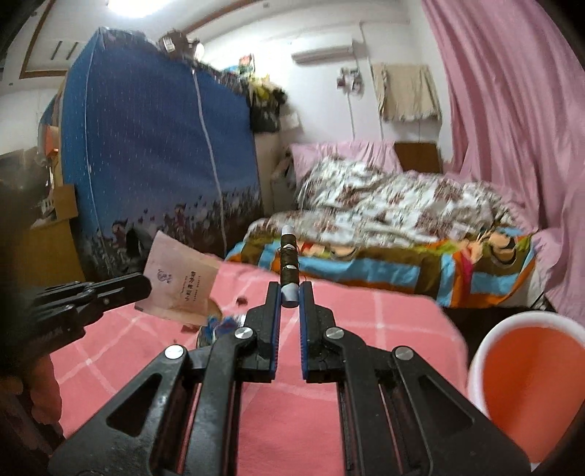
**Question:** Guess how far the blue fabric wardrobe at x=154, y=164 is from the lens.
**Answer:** ~36.7 in.

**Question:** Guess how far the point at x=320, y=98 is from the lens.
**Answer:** ~94.6 in.

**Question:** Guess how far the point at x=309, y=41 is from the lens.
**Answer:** ~81.1 in.

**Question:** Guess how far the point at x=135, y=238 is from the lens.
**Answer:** ~16.9 in.

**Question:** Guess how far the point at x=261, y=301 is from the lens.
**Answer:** ~12.7 in.

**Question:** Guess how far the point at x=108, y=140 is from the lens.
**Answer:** ~26.9 in.

